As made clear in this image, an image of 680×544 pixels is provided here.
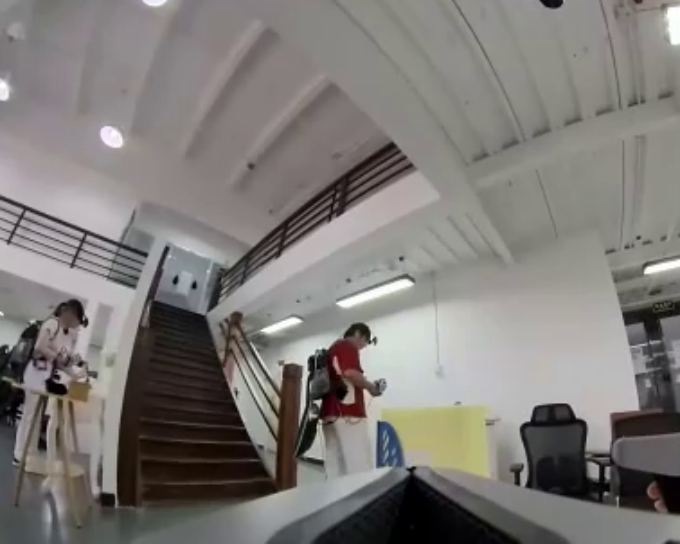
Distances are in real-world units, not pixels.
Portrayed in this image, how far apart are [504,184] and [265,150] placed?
587.7cm

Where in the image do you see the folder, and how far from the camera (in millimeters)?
[438, 436], 302 millimeters

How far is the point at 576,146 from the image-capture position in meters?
1.353

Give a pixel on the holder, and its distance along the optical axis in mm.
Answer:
(385, 444), 412 mm

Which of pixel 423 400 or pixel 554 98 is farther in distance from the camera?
pixel 423 400

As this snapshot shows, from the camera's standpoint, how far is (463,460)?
258 millimetres

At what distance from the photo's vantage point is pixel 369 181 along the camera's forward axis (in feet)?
10.328

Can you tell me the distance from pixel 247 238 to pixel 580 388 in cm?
780.7

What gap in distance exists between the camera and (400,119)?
153.1cm

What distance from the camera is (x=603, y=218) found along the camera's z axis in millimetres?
1925

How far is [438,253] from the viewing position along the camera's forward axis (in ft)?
9.960

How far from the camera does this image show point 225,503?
1.789 metres

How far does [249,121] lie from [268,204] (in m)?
2.570

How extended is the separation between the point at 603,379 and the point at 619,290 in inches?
88.03

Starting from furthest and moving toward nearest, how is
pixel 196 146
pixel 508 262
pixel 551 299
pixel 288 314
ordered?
pixel 196 146
pixel 288 314
pixel 508 262
pixel 551 299

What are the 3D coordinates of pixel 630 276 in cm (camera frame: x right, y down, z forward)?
(393.1, -16.6, 244.5)

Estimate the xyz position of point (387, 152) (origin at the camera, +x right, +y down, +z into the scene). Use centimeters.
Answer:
(50.7, -142.0, 314.1)

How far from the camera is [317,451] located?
3775 mm

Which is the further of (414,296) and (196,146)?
(196,146)
